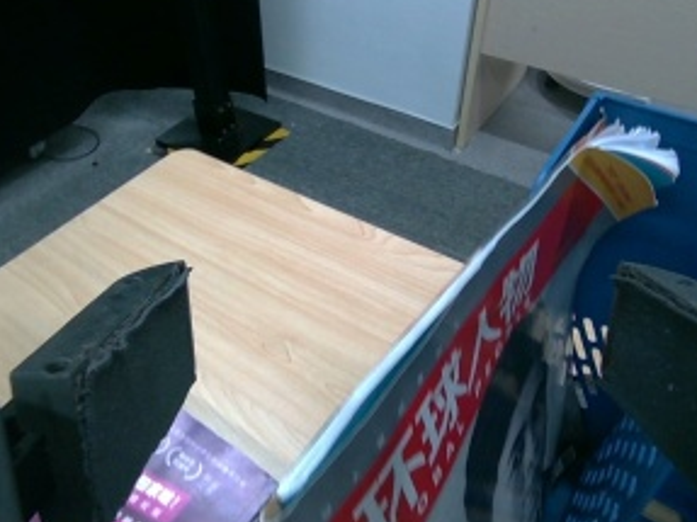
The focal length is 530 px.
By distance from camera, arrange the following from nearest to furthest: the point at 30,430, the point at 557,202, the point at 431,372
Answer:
the point at 30,430
the point at 431,372
the point at 557,202

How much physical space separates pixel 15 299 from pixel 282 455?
31.0cm

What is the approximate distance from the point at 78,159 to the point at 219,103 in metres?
0.494

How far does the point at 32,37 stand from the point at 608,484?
1.707 meters

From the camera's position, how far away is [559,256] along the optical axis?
0.234 m

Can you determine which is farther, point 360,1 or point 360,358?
point 360,1

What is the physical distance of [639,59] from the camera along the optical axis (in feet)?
4.176

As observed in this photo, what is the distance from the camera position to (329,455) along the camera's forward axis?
12.5 centimetres

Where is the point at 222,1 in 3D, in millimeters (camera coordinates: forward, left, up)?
(1436, 346, 714)

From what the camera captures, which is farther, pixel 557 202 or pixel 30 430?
pixel 557 202

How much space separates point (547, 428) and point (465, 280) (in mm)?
193

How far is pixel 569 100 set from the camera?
191.0cm

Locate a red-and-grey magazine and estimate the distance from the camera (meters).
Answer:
(460, 438), 0.184 meters

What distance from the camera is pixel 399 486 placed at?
0.497 ft

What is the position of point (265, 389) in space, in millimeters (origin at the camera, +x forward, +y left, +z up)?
(440, 68, -107)

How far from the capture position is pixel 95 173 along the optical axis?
1636 millimetres

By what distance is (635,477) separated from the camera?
23.5cm

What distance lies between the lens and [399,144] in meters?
1.721
